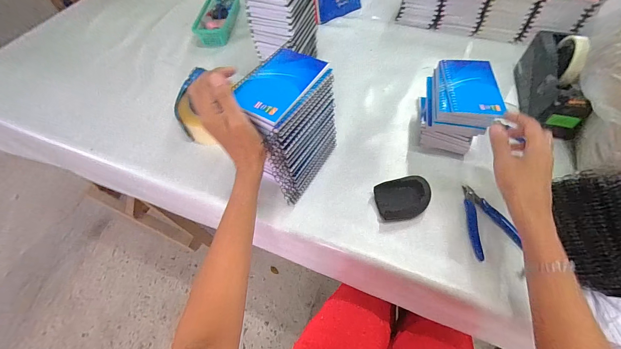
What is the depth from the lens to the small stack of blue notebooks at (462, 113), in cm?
48.6
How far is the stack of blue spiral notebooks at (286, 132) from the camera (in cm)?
44.0
